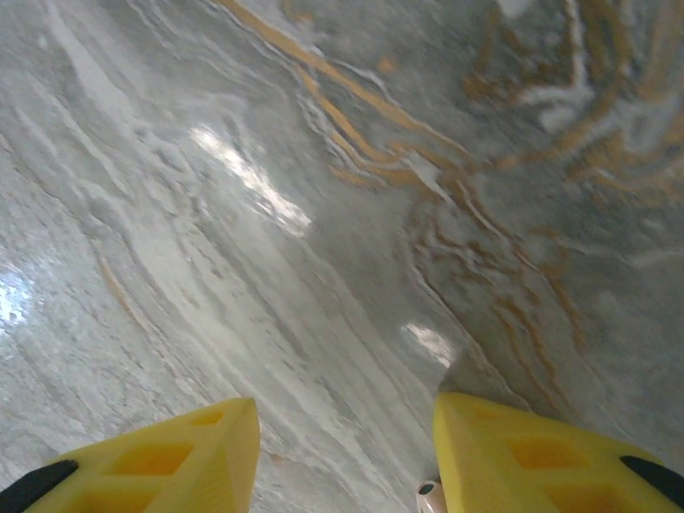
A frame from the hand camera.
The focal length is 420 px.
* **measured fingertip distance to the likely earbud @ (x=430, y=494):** 34 mm
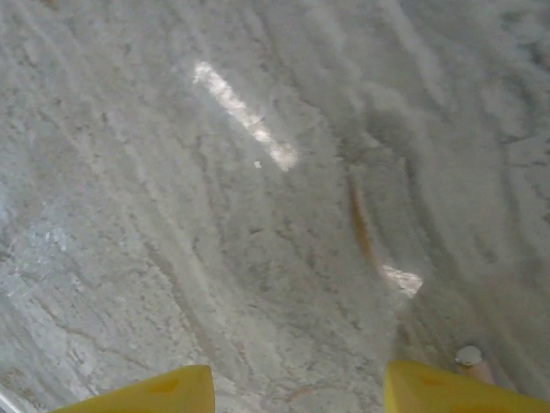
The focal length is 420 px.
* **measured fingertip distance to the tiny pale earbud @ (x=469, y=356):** 38 mm
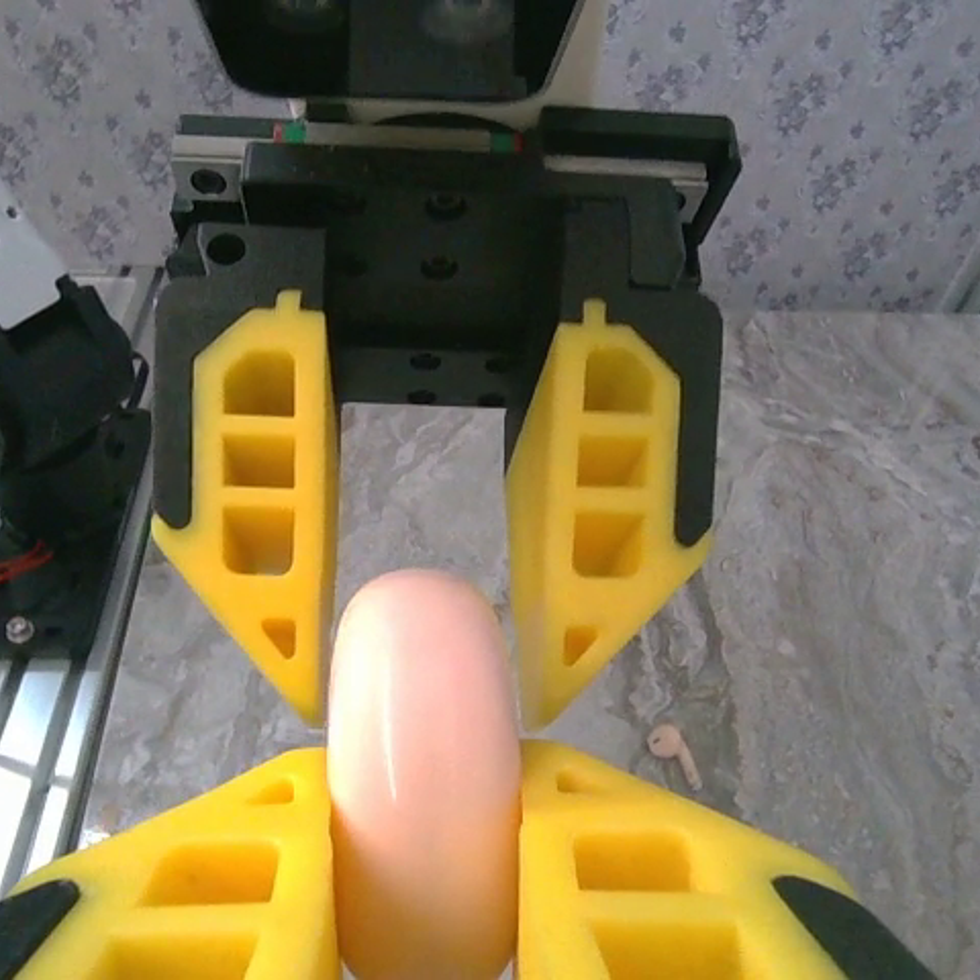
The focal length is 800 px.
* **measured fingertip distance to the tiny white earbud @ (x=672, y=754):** 334 mm
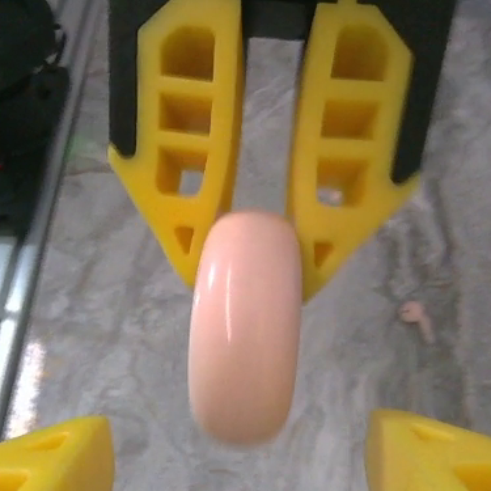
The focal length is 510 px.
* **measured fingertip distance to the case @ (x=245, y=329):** 23 mm
